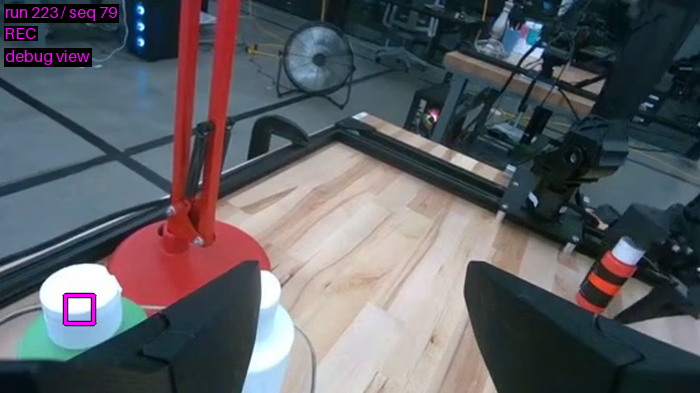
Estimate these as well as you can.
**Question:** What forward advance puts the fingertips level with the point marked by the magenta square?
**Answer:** 0.035 meters

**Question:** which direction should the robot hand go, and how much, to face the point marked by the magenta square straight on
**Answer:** 0.106 meters left, 0.035 meters down

